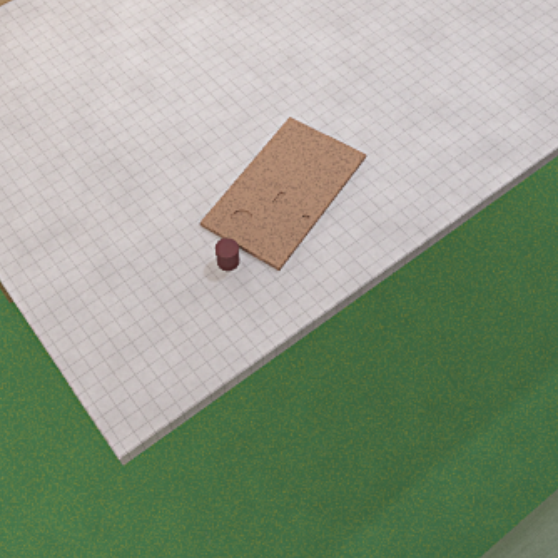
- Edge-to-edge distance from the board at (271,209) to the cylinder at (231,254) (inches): 0.4
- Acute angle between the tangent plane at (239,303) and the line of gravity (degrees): 90
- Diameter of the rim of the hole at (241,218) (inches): 1.1
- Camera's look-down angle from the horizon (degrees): 61
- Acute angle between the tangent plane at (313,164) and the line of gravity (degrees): 90
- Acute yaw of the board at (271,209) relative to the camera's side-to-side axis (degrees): 56
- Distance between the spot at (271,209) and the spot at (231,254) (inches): 4.0
